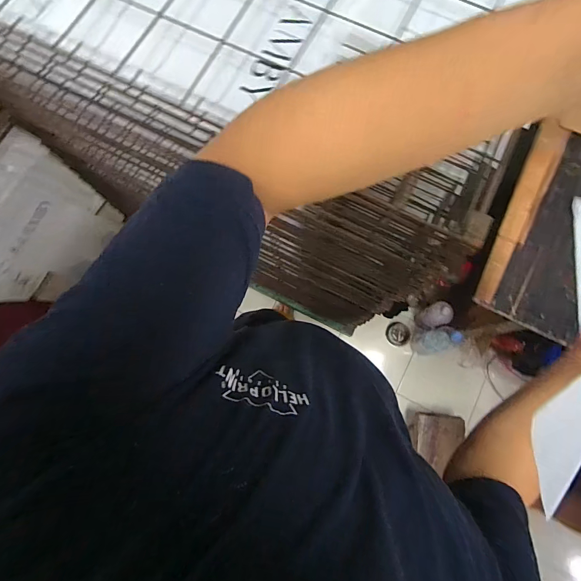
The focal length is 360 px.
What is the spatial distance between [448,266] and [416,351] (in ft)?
1.184

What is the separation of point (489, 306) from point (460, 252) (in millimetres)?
588

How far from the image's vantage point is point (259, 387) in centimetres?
25.6

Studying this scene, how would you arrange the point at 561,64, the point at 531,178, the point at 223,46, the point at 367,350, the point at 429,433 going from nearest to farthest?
the point at 561,64 < the point at 223,46 < the point at 531,178 < the point at 429,433 < the point at 367,350

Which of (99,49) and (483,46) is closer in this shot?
(483,46)

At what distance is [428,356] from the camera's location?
4.602ft

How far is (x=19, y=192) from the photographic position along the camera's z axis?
1588 millimetres

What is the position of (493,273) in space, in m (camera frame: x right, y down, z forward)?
(0.428, -0.034, 0.753)

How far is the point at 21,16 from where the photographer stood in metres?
0.513

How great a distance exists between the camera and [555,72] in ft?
0.533

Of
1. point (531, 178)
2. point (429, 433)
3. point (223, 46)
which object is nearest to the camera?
point (223, 46)

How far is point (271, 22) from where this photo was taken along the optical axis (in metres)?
0.512

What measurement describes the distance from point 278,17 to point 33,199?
162.5 cm

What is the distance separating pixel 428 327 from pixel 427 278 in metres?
0.208

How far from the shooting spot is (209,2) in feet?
1.750

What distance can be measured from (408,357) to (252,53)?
1.231 metres

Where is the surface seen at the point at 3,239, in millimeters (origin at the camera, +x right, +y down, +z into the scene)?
(-1270, -223, 1616)

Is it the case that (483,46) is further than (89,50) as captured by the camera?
No

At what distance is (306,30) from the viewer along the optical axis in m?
0.502

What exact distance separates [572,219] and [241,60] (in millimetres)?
764

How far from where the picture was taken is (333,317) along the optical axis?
1.302 m

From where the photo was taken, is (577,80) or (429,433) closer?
(577,80)

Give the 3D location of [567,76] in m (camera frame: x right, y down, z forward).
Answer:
(0.129, -0.099, 0.164)
